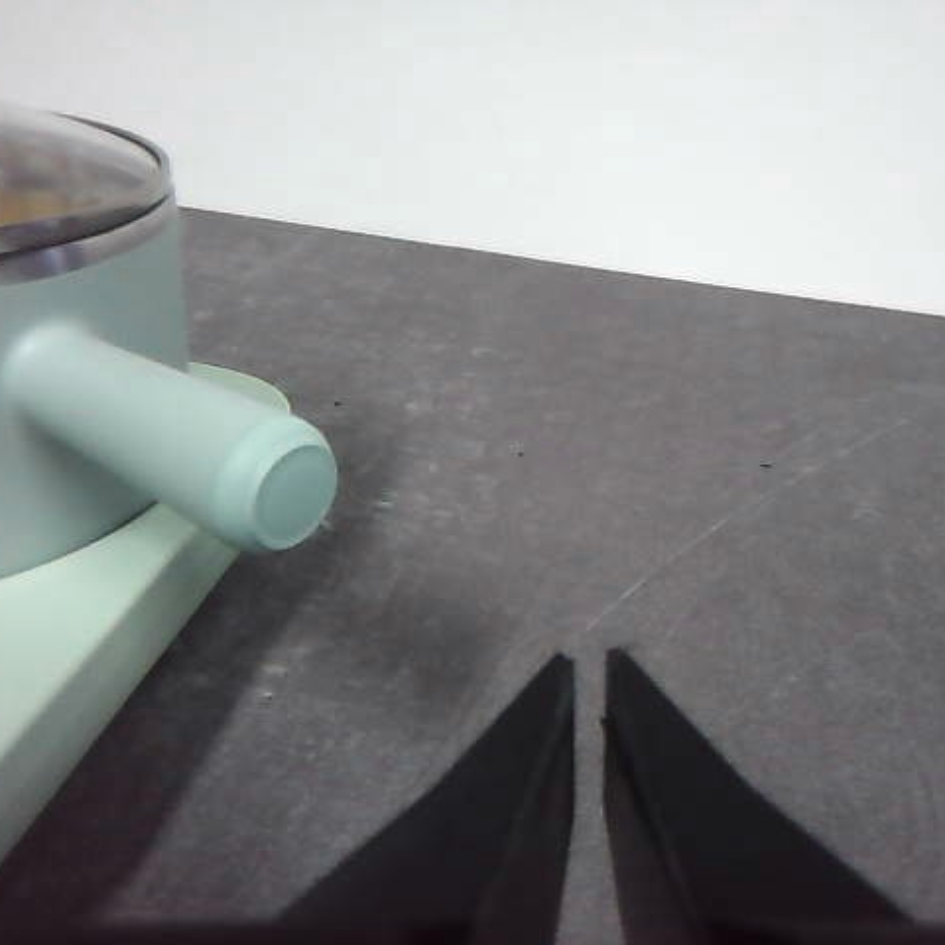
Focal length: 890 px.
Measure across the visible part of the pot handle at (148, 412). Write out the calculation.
True size: about 8.7 cm
Edges: (23, 338), (323, 515)
Size in the image = sqrt((323 - 23)^2 + (515 - 338)^2) = 348 px
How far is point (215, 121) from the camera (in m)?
0.685
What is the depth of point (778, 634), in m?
0.345
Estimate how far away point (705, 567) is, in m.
0.377
